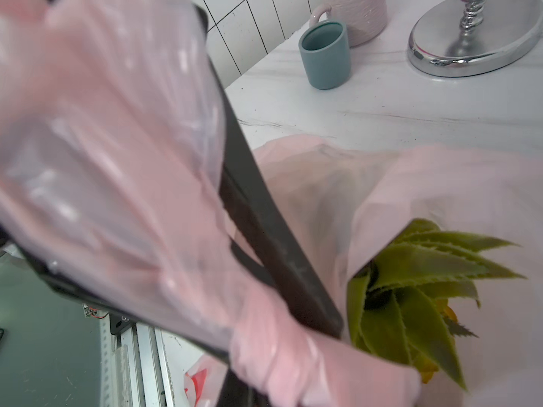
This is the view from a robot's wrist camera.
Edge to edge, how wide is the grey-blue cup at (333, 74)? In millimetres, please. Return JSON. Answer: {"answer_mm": 74}
